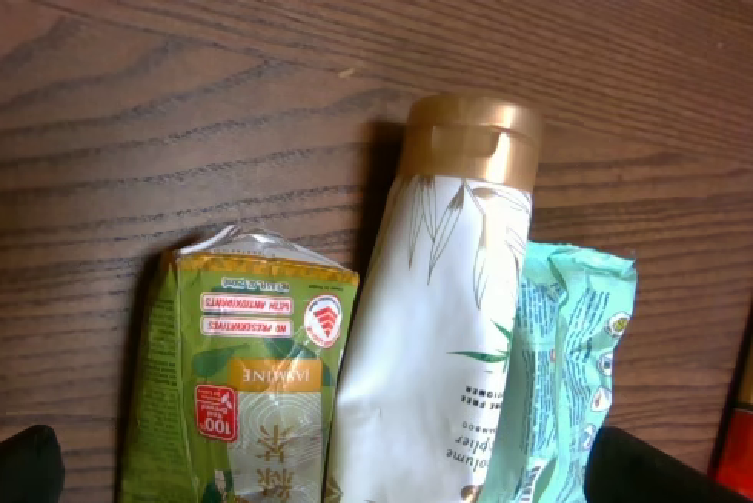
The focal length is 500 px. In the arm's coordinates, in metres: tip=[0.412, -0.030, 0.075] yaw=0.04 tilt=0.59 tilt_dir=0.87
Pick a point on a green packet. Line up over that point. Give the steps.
Green packet: pixel (245, 416)
Where the gripper would land: (250, 402)
Offset right in the image ~ -0.001 m
Offset up in the image ~ -0.004 m
Image right, in the arm's axes = (cos(yaw), sin(yaw)) = (cos(0.04), sin(0.04)) = (0.999, 0.040)
Image up, in the arm's axes = (-sin(yaw), cos(yaw)) = (-0.040, 0.999)
Move = offset right * image right + offset up * image up = -0.001 * (0.999, 0.040) + (-0.004) * (-0.040, 0.999) = (-0.001, -0.004) m
New position = tip + move = (0.412, -0.030) + (-0.001, -0.004) = (0.411, -0.034) m
Length of the move = sqrt((-0.001)**2 + (-0.004)**2) = 0.004 m
Lined up to begin with (within 0.02 m)? 0.004 < 0.02, so yes
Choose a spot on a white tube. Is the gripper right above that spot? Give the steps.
White tube: pixel (437, 339)
Where the gripper would land: (250, 402)
Offset right in the image ~ 0.064 m
Offset up in the image ~ 0.012 m
Image right, in the arm's axes = (cos(yaw), sin(yaw)) = (cos(0.04), sin(0.04)) = (0.999, 0.040)
Image up, in the arm's axes = (-sin(yaw), cos(yaw)) = (-0.040, 0.999)
Move = offset right * image right + offset up * image up = 0.064 * (0.999, 0.040) + 0.012 * (-0.040, 0.999) = (0.063, 0.015) m
New position = tip + move = (0.412, -0.030) + (0.063, 0.015) = (0.475, -0.015) m
Length of the move = sqrt(0.063**2 + 0.015**2) = 0.065 m
Lined up (within 0.02 m)? 0.065 >= 0.02, so no
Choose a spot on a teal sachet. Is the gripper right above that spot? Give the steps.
Teal sachet: pixel (567, 385)
Where the gripper would land: (250, 402)
Offset right in the image ~ 0.143 m
Offset up in the image ~ -0.013 m (measured parallel to the ground, though from here the point appears above the landing spot)
Image right, in the arm's axes = (cos(yaw), sin(yaw)) = (cos(0.04), sin(0.04)) = (0.999, 0.040)
Image up, in the arm's axes = (-sin(yaw), cos(yaw)) = (-0.040, 0.999)
Move = offset right * image right + offset up * image up = 0.143 * (0.999, 0.040) + (-0.013) * (-0.040, 0.999) = (0.143, -0.007) m
New position = tip + move = (0.412, -0.030) + (0.143, -0.007) = (0.555, -0.037) m
Length of the move = sqrt(0.143**2 + (-0.007)**2) = 0.143 m
Lined up (within 0.02 m)? 0.143 >= 0.02, so no
